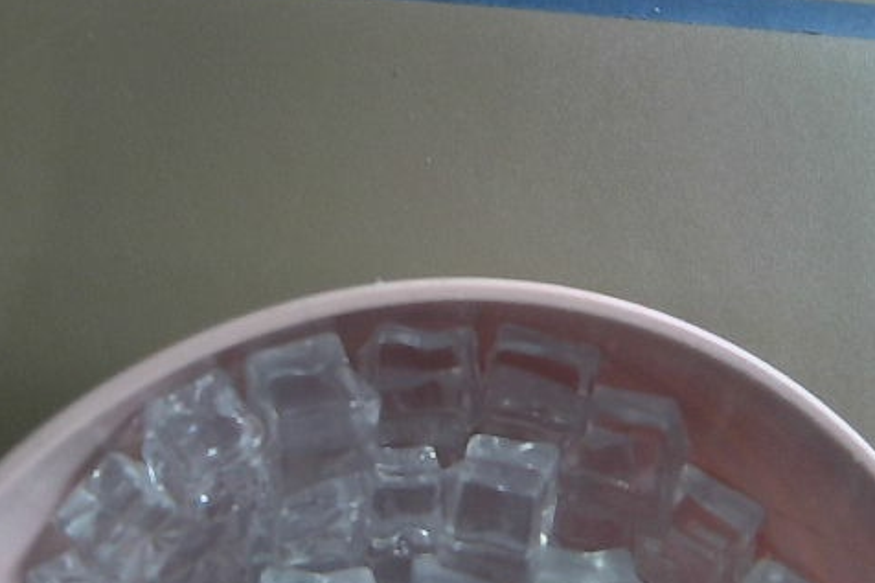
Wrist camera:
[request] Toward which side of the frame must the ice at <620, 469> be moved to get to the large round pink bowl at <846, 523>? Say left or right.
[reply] right
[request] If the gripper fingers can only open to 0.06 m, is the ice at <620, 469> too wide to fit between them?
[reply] no
